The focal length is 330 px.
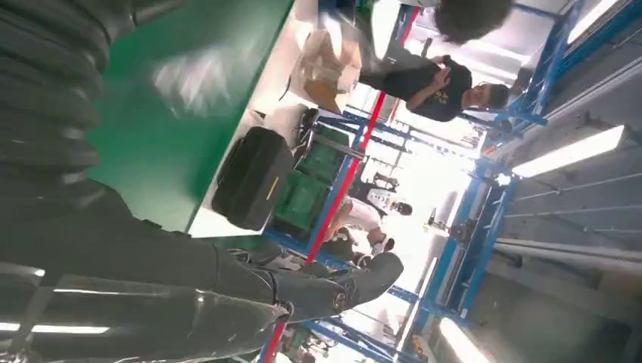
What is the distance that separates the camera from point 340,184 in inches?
114.47

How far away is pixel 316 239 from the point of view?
9.030 ft

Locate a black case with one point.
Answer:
(254,177)

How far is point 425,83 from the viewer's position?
248.1 cm

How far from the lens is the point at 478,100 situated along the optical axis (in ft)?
7.783

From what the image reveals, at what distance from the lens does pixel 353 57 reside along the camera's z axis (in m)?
1.114

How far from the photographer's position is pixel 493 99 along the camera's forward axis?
2323mm

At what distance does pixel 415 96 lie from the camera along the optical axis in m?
2.551
